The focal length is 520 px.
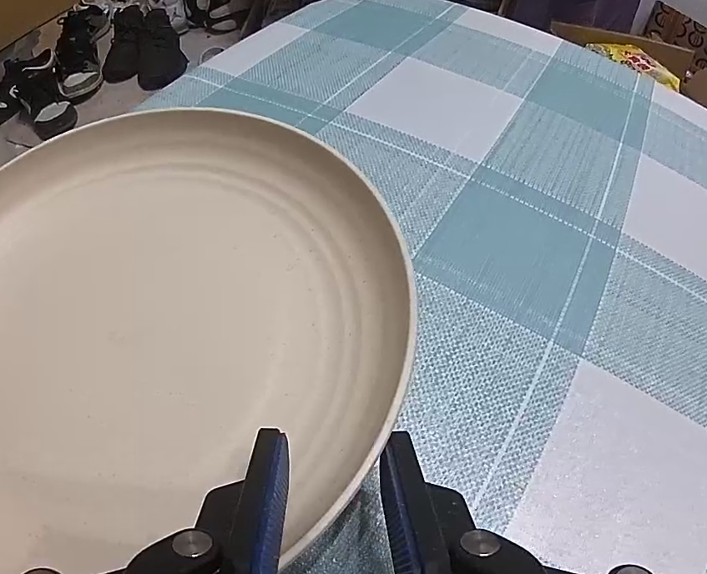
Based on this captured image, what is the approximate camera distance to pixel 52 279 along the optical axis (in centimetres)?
17.3

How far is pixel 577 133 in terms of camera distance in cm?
25.7

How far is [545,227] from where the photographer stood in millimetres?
212

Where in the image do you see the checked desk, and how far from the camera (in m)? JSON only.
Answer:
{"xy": [598, 211], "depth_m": 0.221}

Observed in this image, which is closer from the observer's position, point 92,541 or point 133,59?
point 92,541

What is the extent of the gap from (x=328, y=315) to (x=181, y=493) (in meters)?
0.072

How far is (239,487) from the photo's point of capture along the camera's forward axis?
9.2 cm

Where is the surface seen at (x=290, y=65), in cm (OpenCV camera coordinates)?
(-3.6, -13.4, 28.9)

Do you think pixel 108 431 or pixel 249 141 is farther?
pixel 249 141

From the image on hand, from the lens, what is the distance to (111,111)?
1.021 meters

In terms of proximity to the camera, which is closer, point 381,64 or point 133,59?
point 381,64

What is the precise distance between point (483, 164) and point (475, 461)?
14.2cm

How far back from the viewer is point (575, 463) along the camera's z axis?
0.492ft

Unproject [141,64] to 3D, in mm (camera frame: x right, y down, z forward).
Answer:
(-499, -542, 1075)

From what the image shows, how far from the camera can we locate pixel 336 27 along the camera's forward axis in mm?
323

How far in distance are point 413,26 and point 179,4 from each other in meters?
1.148

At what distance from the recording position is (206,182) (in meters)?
0.197
